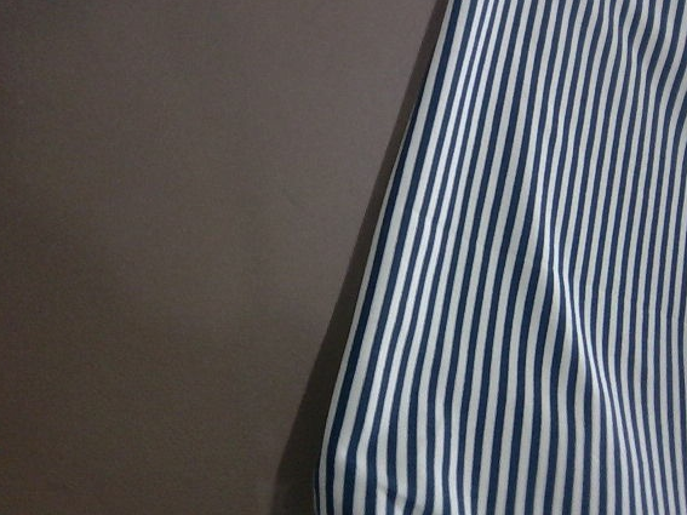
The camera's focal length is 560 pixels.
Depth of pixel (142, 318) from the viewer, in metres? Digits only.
0.169
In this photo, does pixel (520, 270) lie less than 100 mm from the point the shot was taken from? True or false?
false
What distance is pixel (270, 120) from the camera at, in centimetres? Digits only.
19.1
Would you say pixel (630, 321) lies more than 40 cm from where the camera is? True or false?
false
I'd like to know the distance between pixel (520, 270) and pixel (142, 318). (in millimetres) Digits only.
136
